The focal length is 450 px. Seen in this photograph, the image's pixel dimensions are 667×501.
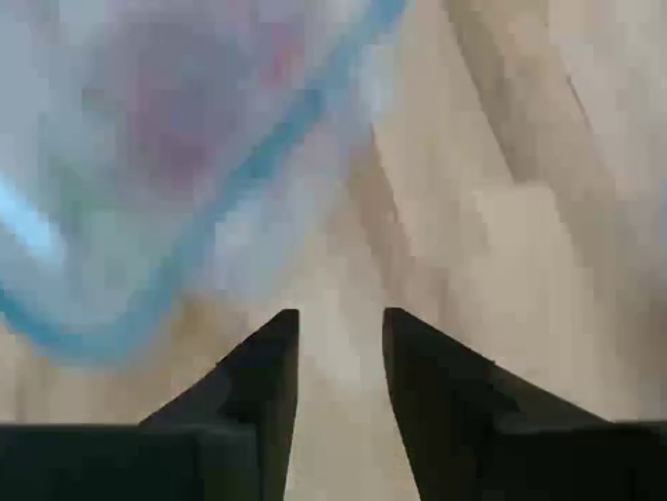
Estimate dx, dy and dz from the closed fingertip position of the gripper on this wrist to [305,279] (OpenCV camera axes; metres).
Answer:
(-0.018, -0.004, 0.132)

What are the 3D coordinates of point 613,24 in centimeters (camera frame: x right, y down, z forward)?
(17.9, -14.5, 30.1)

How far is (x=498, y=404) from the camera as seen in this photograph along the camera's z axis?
0.208ft

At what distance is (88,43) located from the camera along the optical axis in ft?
0.915

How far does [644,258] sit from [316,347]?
18.4 cm

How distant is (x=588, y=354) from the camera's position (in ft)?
0.782

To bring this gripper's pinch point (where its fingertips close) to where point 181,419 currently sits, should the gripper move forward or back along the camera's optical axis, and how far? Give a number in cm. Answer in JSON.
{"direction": "back", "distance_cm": 5.4}

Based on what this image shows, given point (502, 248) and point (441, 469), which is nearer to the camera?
point (441, 469)

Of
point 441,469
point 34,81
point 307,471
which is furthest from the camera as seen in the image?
point 34,81

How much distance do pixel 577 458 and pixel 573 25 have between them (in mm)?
330

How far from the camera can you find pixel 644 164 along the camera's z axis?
0.272 metres

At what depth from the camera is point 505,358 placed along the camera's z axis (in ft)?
0.771

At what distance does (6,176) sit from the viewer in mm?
249

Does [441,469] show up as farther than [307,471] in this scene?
No

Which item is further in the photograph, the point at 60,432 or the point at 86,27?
the point at 86,27

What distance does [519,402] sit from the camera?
0.064 m

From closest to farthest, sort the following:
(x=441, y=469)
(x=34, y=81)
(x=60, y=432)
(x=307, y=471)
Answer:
(x=60, y=432)
(x=441, y=469)
(x=307, y=471)
(x=34, y=81)

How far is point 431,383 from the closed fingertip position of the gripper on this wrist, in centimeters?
3.5

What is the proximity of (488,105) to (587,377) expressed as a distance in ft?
0.531

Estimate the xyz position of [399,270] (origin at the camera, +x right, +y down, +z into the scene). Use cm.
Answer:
(3.5, 1.1, 24.5)

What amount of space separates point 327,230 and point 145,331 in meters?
0.111

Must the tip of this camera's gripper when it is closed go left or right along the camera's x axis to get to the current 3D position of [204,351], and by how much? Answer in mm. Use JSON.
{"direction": "left", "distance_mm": 69}

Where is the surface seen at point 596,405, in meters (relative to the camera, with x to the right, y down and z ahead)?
(0.130, 0.077, 0.231)

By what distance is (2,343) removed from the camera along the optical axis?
22.2 centimetres

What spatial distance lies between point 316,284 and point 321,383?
0.051 metres

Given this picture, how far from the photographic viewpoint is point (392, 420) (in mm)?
222

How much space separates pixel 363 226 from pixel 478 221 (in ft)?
0.210
